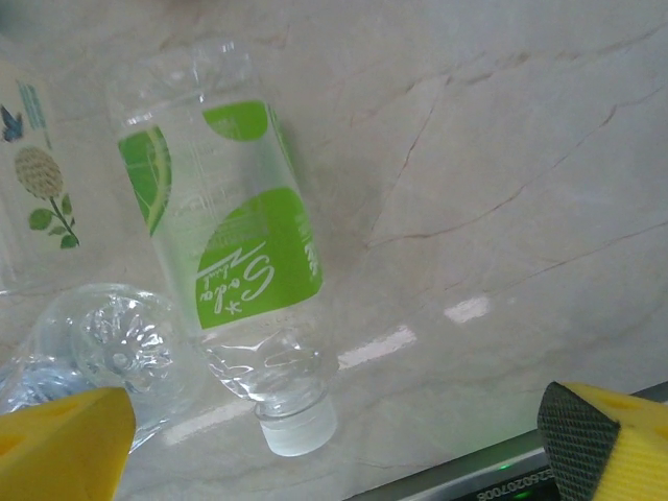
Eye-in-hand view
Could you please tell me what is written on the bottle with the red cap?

The cap is white, not red; it says "Soda".

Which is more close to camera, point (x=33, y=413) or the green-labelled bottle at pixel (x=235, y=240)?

point (x=33, y=413)

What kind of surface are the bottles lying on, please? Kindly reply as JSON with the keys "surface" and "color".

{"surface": "smooth, marble-like surface with veins", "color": "pale grey-beige"}

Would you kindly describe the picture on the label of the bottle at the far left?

It shows a round, pale flower head on a stem with green leaves.

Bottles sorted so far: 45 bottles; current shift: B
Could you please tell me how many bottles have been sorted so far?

45 bottles

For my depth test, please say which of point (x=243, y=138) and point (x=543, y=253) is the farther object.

point (x=543, y=253)

